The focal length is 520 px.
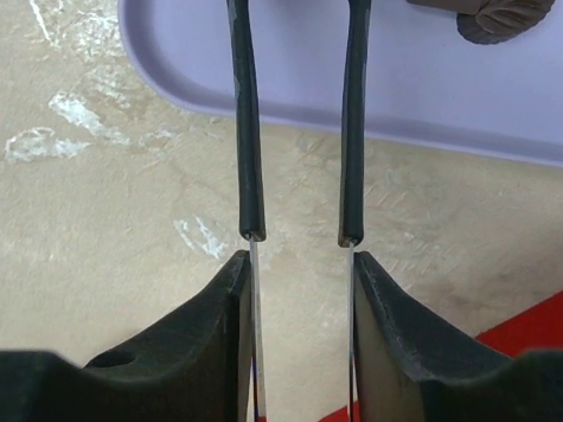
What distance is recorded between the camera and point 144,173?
0.217 metres

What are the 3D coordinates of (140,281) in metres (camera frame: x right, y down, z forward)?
(-0.061, 0.031, 0.229)

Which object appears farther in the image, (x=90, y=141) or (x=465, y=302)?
(x=465, y=302)

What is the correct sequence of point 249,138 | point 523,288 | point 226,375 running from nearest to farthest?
point 226,375 → point 249,138 → point 523,288

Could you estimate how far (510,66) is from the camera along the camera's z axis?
20.6cm

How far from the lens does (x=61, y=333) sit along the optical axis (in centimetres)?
23.4

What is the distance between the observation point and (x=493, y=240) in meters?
0.228

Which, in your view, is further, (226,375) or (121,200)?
(121,200)

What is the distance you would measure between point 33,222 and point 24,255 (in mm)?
16

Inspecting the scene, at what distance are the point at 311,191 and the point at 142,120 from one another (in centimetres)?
7.5

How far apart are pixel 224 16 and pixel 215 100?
0.106 feet

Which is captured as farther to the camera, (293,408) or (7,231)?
(293,408)

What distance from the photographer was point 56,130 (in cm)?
21.2

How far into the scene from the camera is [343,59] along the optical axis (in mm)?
204

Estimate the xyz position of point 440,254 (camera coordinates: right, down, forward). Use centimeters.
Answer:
(7.2, 2.0, 22.9)

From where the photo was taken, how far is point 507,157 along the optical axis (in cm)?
20.5

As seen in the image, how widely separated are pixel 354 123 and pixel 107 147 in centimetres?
11.8

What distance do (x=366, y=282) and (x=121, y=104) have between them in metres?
0.140

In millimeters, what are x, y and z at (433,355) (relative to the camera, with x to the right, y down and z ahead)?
(22, 21, 74)

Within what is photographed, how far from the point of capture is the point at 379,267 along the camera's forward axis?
12.5 cm

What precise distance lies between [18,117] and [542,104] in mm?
215

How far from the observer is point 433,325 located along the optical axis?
0.293 ft

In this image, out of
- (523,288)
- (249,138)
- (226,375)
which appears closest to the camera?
(226,375)
